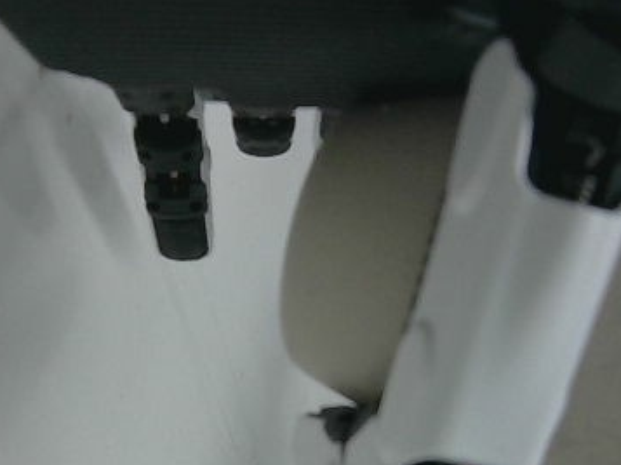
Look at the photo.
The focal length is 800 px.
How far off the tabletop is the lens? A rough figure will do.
The camera is at 155 mm.
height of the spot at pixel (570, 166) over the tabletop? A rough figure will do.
Its height is 158 mm.
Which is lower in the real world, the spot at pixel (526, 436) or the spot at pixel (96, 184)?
It's the spot at pixel (96, 184).
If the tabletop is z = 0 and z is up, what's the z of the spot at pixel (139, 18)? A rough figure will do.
Its height is 112 mm.
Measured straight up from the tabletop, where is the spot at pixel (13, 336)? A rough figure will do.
Its height is 0 mm.
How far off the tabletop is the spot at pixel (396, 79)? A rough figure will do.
It's 137 mm up.
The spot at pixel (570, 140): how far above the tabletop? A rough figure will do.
It's 157 mm up.
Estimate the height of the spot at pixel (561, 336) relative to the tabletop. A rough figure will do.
Its height is 160 mm.
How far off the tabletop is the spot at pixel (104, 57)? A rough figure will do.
Its height is 106 mm.
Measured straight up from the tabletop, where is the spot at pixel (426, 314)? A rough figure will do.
It's 146 mm up.
